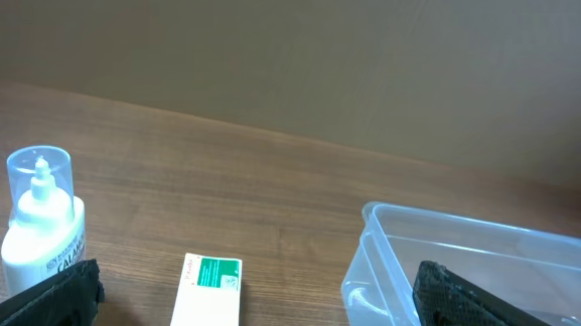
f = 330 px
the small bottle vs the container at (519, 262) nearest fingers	small bottle
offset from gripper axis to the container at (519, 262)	right 25.9 cm and down 16.0 cm
